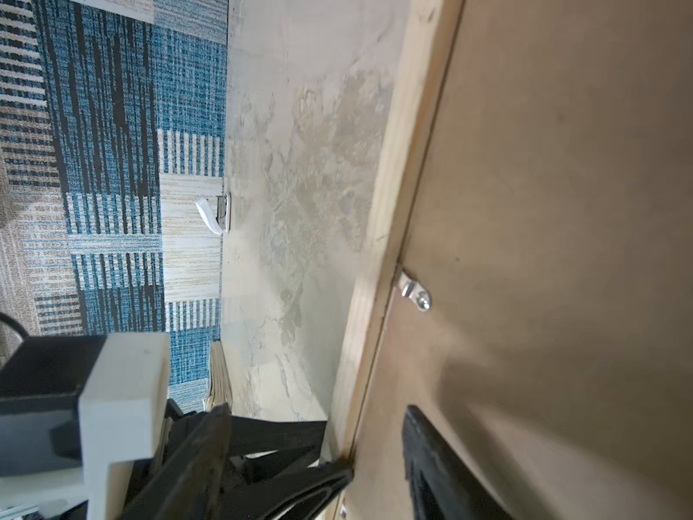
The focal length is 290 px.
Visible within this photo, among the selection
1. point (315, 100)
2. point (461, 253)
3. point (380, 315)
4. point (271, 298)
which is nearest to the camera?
point (461, 253)

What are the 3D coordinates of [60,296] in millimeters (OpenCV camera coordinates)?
(-521, 62, 480)

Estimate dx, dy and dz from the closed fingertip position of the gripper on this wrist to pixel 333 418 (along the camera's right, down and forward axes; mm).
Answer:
(3, 32, 68)

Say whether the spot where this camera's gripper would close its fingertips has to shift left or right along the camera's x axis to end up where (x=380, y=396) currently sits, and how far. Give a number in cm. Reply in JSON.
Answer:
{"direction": "right", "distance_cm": 2.7}

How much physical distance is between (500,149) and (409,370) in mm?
85

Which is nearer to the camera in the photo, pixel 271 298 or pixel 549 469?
pixel 549 469

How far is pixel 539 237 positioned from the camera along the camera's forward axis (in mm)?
81

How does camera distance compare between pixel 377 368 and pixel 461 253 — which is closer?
pixel 461 253

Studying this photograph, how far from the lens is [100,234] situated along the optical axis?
0.48 m

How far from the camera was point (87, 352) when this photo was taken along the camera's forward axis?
0.322 ft

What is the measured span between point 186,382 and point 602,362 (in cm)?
79.6

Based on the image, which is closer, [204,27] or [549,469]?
[549,469]

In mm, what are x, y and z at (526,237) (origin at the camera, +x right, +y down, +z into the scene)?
(47, -6, 83)

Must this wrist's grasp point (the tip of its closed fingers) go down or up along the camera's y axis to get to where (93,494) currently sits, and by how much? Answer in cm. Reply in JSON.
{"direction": "down", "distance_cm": 2.7}

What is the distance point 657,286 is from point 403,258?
0.07 metres

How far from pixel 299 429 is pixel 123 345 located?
0.10 meters

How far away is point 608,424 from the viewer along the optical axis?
0.246ft

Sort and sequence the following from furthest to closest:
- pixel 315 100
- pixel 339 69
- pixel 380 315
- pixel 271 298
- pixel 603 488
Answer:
pixel 271 298
pixel 315 100
pixel 339 69
pixel 380 315
pixel 603 488

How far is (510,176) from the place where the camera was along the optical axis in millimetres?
84

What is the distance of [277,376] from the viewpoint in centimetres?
28.7

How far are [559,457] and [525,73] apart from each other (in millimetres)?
92

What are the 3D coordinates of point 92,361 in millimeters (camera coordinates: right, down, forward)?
(-90, 34, 95)

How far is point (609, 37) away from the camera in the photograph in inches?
2.59

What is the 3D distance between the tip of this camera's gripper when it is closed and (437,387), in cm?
5.0

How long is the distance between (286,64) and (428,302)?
8.55 inches

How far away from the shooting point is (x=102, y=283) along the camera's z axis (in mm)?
510

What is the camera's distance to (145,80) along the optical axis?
0.44 meters
